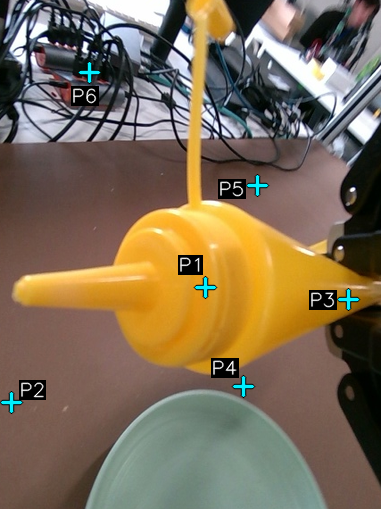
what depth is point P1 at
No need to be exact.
About 85 mm from the camera.
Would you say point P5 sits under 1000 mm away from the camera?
Yes.
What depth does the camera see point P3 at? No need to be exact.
110 mm from the camera.
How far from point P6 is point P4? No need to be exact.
They're about 477 mm apart.
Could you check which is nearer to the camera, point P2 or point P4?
Point P2 is closest.
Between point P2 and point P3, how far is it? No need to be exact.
About 230 mm apart.
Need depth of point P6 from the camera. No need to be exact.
About 509 mm from the camera.
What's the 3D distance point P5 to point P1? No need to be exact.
They're about 576 mm apart.
